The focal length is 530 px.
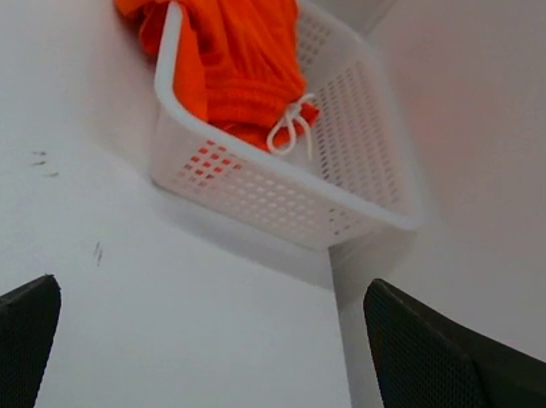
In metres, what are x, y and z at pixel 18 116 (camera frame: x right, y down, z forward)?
(-0.210, -0.072, 0.417)

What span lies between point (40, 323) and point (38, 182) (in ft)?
0.96

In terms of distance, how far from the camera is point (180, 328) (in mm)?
384

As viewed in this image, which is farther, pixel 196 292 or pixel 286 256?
pixel 286 256

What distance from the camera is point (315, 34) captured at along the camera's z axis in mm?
691

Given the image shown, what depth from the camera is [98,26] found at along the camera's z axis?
1.841 ft

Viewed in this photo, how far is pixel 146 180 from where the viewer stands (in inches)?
18.02

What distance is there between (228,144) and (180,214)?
0.11 m

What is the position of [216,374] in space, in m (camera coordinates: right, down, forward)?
(-0.041, 0.125, 0.379)

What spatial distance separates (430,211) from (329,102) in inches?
9.65

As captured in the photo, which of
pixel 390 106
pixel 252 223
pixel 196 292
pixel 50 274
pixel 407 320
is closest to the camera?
pixel 407 320

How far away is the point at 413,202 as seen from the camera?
1.624 ft

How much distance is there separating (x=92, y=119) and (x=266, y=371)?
268 mm

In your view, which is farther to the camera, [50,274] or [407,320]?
[50,274]

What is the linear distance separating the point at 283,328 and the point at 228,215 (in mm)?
115

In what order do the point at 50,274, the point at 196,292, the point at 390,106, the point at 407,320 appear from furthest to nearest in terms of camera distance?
the point at 390,106
the point at 196,292
the point at 50,274
the point at 407,320

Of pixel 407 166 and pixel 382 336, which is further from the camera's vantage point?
pixel 407 166

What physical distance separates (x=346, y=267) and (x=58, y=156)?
0.31 metres

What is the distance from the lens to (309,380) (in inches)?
16.82

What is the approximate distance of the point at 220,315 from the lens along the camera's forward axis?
1.361 ft

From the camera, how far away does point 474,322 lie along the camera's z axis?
410 millimetres

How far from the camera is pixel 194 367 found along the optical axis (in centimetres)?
37.1

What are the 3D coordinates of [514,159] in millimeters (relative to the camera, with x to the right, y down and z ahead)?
(194, -36, 438)
